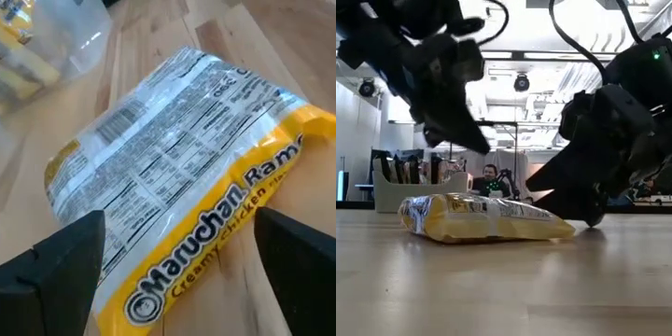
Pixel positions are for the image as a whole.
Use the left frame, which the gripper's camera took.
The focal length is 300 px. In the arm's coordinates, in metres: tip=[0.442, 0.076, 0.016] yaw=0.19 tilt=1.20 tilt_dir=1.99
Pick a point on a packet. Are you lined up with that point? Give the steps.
Packet: pixel (175, 178)
Spot straight below the gripper: (191, 231)
Offset right in the picture ≈ -0.003 m
Offset up in the picture ≈ 0.024 m
Picture right, in the arm's axes = (cos(yaw), sin(yaw)) = (cos(0.19), sin(0.19)) = (0.982, 0.189)
Picture up, in the arm's axes = (-sin(yaw), cos(yaw)) = (-0.189, 0.982)
Move = offset right × picture right + offset up × picture up = -0.003 × (0.982, 0.189) + 0.024 × (-0.189, 0.982) = (-0.007, 0.023) m
Target = tip + move = (0.442, 0.076) + (-0.007, 0.023) = (0.435, 0.099) m
Distance to move = √((-0.007)² + 0.023²) = 0.024 m
Lined up (within 0.02 m)? 0.024 ≥ 0.02, so no
